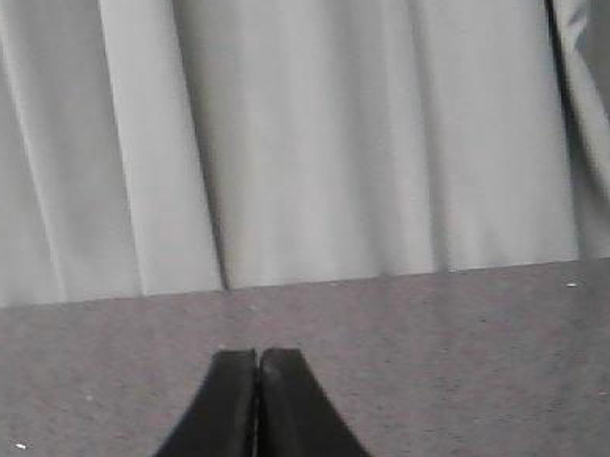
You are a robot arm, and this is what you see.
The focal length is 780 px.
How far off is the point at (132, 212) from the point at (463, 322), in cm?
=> ~35.8 centimeters.
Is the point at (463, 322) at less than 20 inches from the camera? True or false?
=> False.
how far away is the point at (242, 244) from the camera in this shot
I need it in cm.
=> ~84.6 centimeters.
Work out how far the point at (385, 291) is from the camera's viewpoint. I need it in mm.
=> ~800 millimeters.
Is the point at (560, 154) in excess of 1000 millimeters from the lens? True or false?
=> False.
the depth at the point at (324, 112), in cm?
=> ~78.3 centimeters.
